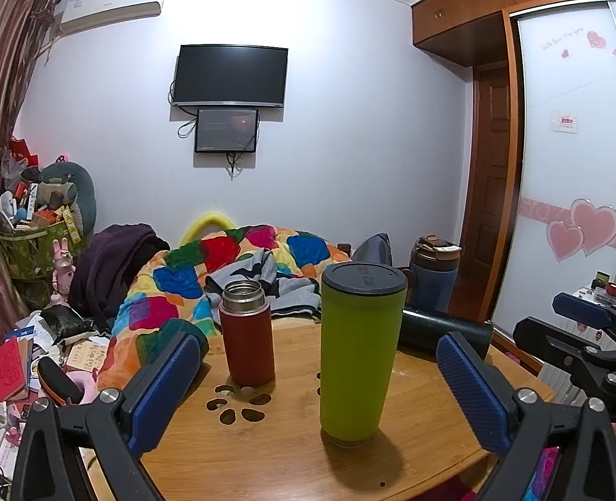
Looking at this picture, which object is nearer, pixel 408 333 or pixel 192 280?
pixel 408 333

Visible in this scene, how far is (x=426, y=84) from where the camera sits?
1998mm

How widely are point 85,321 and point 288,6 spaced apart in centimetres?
222.2

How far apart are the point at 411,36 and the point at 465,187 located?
147.0 cm

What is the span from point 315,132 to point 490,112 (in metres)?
1.582

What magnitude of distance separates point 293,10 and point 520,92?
161.8 cm

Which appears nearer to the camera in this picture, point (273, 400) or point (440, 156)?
point (273, 400)

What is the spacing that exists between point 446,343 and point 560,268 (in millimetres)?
1491

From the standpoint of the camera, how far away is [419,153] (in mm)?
2161

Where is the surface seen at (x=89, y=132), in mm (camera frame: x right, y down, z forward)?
(-1498, -802, 1418)

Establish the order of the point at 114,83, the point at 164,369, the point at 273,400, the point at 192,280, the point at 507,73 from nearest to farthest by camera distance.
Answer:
the point at 164,369 < the point at 273,400 < the point at 192,280 < the point at 114,83 < the point at 507,73

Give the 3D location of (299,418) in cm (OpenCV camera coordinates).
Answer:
(-1.1, 18.5, 27.9)

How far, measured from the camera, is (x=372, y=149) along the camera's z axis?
204.6 cm

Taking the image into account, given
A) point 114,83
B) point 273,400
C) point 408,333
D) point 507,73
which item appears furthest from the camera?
point 507,73

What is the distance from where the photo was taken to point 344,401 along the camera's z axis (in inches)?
8.47

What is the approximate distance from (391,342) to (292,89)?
195.3 cm

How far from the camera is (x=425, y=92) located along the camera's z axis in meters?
2.016

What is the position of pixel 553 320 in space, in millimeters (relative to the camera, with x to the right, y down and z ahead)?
(1242, 356, 1031)

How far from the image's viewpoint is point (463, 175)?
7.706 feet

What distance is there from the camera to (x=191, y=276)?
0.865 meters

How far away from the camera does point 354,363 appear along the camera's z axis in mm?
201

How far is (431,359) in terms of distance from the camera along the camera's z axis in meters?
0.376

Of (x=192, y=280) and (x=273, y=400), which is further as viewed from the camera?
(x=192, y=280)
